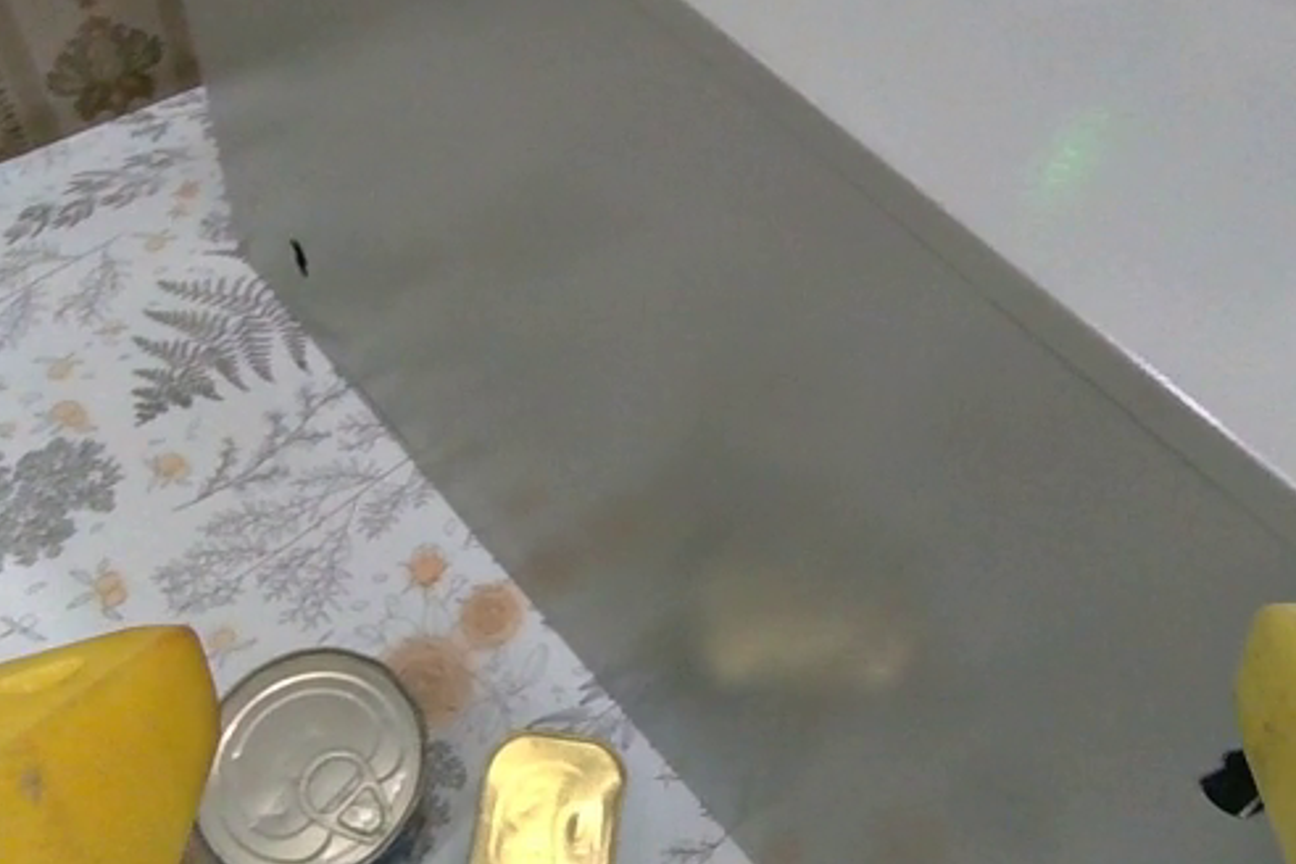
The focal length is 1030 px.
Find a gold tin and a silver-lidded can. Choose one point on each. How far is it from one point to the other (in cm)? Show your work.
Gold tin: pixel (546, 831), depth ≈ 38.0 cm
Silver-lidded can: pixel (317, 775), depth ≈ 32.7 cm
Gap in the image plane ≈ 8.0 cm
Depth gap = 38.0 - 32.7 = 5.3 cm
Total distance = √(gap in the image plane² + depth gap²) = √(8.0² + 5.3²) = 9.6 cm
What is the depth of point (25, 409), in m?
0.491
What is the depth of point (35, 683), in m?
0.079
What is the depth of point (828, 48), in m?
0.212
